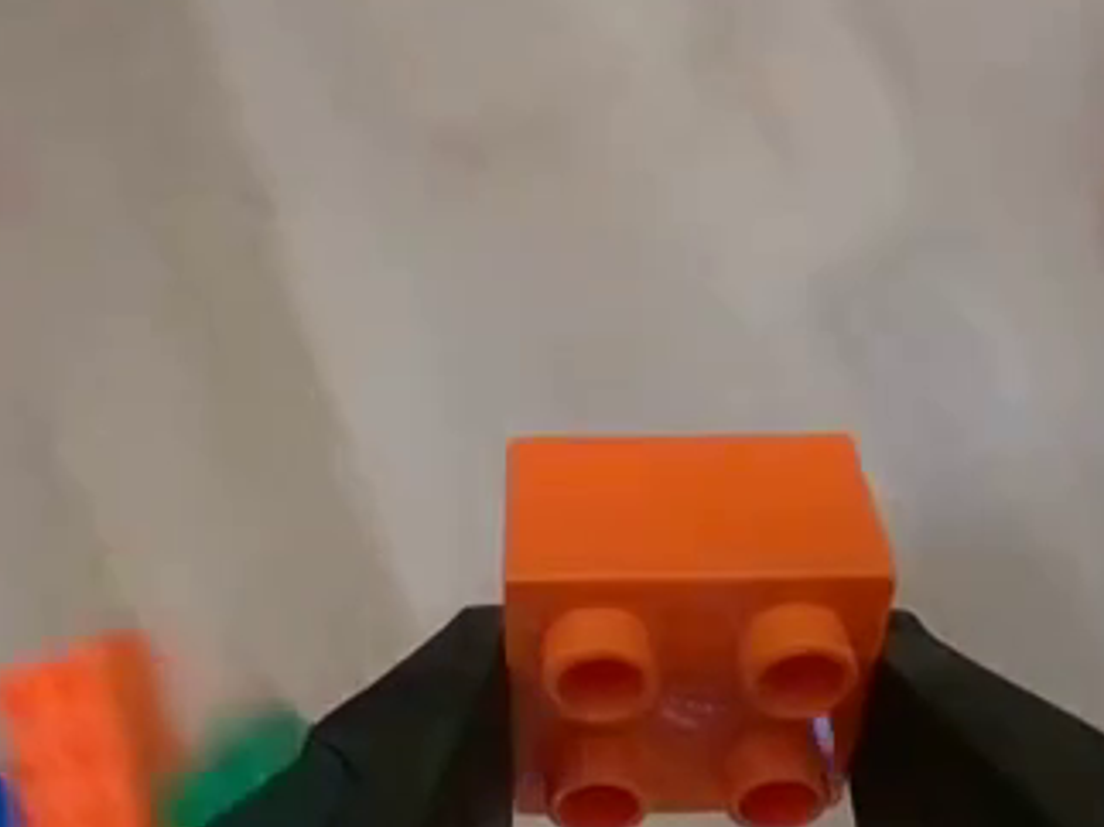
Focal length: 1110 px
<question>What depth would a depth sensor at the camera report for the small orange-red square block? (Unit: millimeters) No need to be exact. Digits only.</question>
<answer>89</answer>
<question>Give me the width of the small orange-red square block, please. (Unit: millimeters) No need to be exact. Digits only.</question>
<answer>31</answer>
